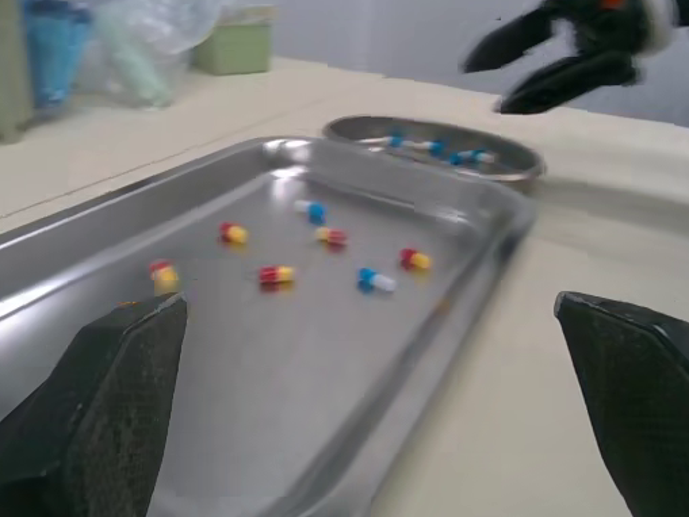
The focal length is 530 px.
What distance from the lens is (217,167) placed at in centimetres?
34.2

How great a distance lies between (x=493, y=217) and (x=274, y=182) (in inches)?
5.98

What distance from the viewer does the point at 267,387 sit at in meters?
0.20

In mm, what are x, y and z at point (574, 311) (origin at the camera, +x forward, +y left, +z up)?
(97, -42, -10)

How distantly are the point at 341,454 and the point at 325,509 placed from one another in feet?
0.12

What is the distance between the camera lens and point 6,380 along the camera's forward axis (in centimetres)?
18.3

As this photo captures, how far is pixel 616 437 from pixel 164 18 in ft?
2.07

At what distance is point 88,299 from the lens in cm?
23.3

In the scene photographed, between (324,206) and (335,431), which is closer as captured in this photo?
(335,431)

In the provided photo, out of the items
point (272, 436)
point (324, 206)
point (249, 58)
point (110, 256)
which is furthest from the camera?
point (249, 58)

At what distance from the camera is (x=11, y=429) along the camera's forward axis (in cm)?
5.8

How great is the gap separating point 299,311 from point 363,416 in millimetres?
68

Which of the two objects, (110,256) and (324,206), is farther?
(324,206)

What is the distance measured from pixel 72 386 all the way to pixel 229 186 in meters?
0.29

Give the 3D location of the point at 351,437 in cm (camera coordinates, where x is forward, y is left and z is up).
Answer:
(17.7, -0.2, -5.9)

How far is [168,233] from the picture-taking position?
0.968 ft

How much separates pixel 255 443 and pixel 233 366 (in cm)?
3.9

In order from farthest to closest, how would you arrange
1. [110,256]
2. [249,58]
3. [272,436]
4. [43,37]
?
[249,58], [43,37], [110,256], [272,436]

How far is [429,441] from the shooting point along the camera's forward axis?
0.578ft

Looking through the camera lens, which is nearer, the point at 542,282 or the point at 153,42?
the point at 542,282

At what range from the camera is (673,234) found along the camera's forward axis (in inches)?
13.63

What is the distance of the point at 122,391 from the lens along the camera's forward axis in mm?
69

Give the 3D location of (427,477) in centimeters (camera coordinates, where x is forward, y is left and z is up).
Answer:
(16.3, -2.5, -6.7)
